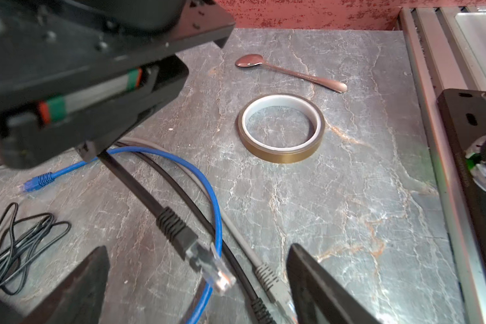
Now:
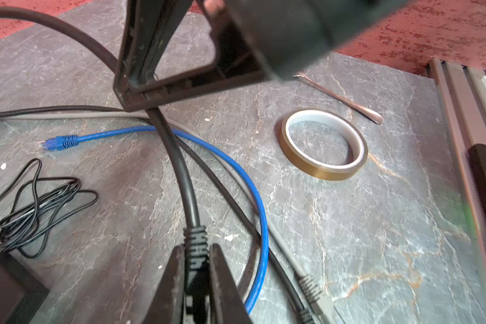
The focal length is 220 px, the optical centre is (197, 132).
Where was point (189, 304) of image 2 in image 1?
moved
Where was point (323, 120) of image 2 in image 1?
[283, 103]
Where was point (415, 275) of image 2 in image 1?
[378, 243]
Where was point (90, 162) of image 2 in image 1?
[65, 195]
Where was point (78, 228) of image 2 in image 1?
[54, 259]
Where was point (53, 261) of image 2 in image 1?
[33, 293]
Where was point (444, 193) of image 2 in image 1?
[410, 150]
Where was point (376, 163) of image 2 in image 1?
[338, 134]
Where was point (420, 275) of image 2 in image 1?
[382, 242]
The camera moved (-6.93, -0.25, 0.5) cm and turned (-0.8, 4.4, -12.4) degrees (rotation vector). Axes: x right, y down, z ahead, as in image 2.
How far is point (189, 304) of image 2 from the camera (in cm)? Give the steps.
In image 1: it moved, so can't triangulate
Depth by eye ≈ 8.0 cm
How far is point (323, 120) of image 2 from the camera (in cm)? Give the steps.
In image 1: (283, 103)
Lens distortion: small
Corrected for the turn = (283, 103) rotated by (0.8, -4.4, 12.4) degrees = (269, 118)
Disparity in x = 269 - 323 = -54 px
Pixels from centre = 269 - 197 = 72 px
Depth = (focal length * move right - pixels from centre * move ahead) / disparity = (220 * (-6.93) - 72 * 0.5) / (-54) = (-1524.6 - 36) / (-54) = -1560.6 / (-54) = 28.9 cm
